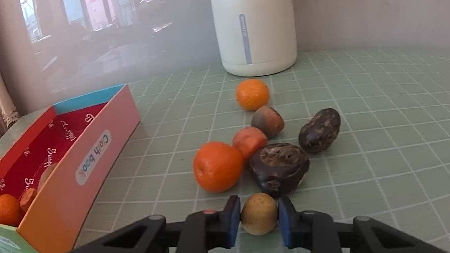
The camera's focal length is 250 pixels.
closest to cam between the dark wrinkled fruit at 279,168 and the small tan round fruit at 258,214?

The small tan round fruit.

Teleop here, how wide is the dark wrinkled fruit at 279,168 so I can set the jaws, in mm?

About 41 millimeters.

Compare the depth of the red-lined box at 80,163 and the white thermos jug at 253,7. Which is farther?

The white thermos jug.

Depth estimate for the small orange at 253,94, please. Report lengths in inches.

About 10.7 inches.

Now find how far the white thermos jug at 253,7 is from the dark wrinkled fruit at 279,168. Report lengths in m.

About 0.247 meters.

